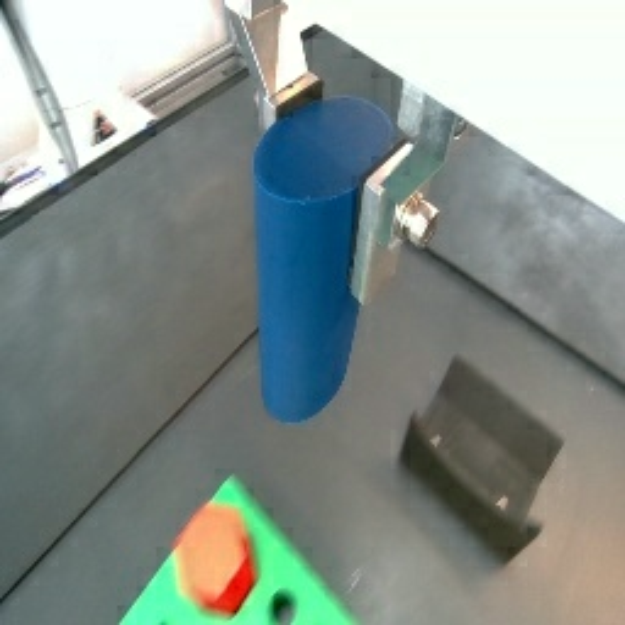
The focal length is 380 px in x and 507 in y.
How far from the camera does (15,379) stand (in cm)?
36.0

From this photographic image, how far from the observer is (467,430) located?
1.362 feet

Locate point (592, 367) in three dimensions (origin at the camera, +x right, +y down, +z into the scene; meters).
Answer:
(0.345, 0.047, 0.454)

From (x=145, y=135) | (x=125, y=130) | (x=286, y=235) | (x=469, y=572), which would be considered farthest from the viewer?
(x=125, y=130)

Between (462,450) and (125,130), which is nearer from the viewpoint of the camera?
(462,450)

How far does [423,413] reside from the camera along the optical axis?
434 mm

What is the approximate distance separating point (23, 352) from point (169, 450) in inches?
6.27

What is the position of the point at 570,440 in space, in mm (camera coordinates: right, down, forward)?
(289, 103, 413)

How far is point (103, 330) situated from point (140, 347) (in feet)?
0.128

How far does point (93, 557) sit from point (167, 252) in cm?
24.6

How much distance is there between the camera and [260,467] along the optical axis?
1.346 ft

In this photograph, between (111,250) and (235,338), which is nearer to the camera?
(111,250)

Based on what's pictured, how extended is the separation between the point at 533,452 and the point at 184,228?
1.379ft

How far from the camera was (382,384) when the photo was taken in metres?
0.455

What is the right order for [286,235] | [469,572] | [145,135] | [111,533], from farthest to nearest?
1. [145,135]
2. [111,533]
3. [469,572]
4. [286,235]

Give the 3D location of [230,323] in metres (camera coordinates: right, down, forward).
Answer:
(-0.092, 0.008, 0.476)

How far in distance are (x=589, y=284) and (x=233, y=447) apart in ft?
1.449

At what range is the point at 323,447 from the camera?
16.50 inches

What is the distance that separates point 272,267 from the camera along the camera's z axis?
133 millimetres

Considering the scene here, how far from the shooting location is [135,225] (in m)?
0.417

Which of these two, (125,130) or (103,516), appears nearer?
(103,516)

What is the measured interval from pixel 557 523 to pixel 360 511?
0.194 metres

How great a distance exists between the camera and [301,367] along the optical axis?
0.158 m
